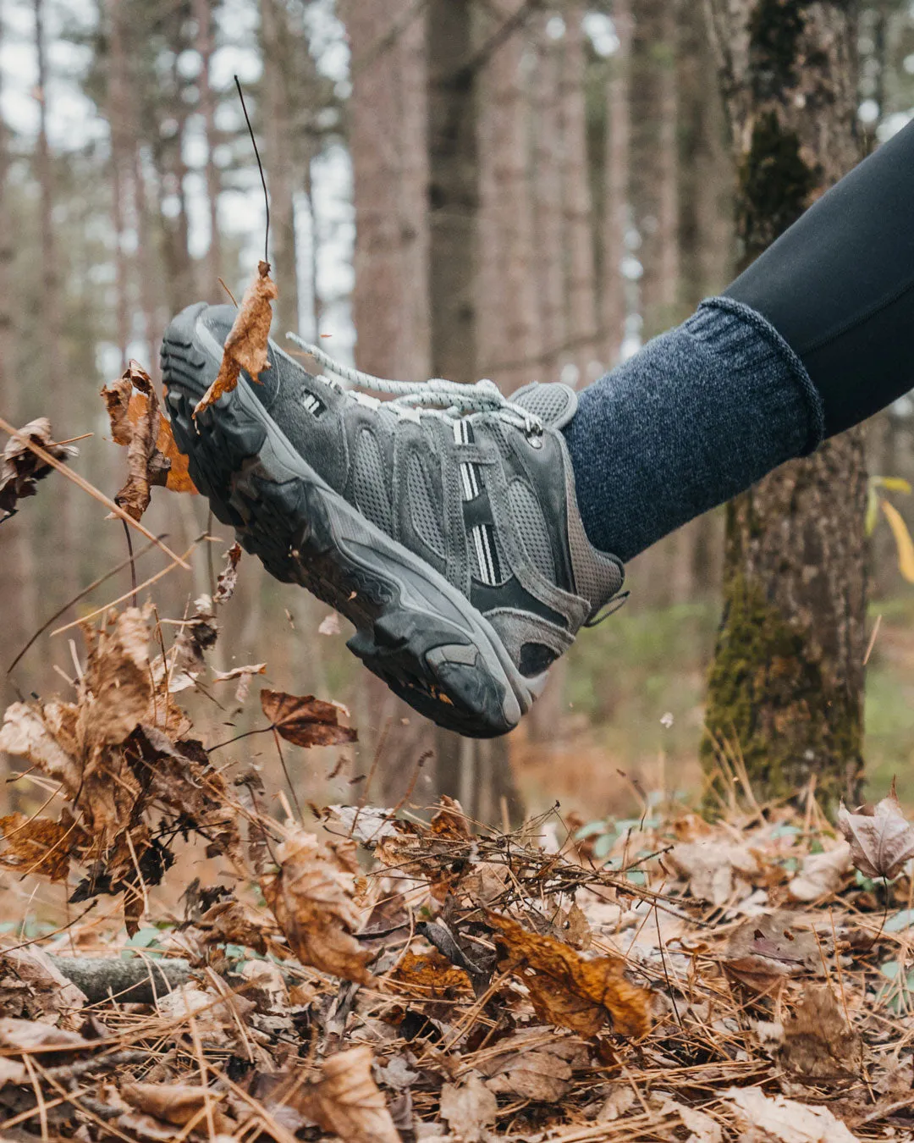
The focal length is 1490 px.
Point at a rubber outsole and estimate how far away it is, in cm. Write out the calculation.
Location: (337, 550)
Edge pixels: (162, 345), (509, 728)
Size in pixels = √((509 - 162)² + (728 - 345)²) = 517 px
Actual size ≈ 25.9 cm
Depth = focal length × actual size / size in pixels = 1490 × 25.9 / 517 = 74.6 cm
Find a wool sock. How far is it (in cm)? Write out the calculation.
Location: (689, 425)
Edge pixels: (581, 512), (787, 345)
Size in pixels = √((787 - 581)² + (512 - 345)²) = 265 px
Actual size ≈ 14.0 cm
Depth = focal length × actual size / size in pixels = 1490 × 14.0 / 265 = 78.7 cm
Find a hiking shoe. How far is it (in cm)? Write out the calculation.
Location: (402, 516)
Edge pixels: (162, 345), (570, 639)
Size in pixels = √((570 - 162)² + (639 - 345)²) = 503 px
Actual size ≈ 25.9 cm
Depth = focal length × actual size / size in pixels = 1490 × 25.9 / 503 = 76.7 cm
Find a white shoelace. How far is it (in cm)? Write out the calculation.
Location: (430, 394)
Edge pixels: (288, 336), (542, 423)
Size in pixels = √((542 - 288)² + (423 - 336)²) = 268 px
Actual size ≈ 14.7 cm
Depth = focal length × actual size / size in pixels = 1490 × 14.7 / 268 = 81.7 cm
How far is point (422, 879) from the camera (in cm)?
70.3
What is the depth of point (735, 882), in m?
0.870
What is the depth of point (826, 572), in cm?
109.2
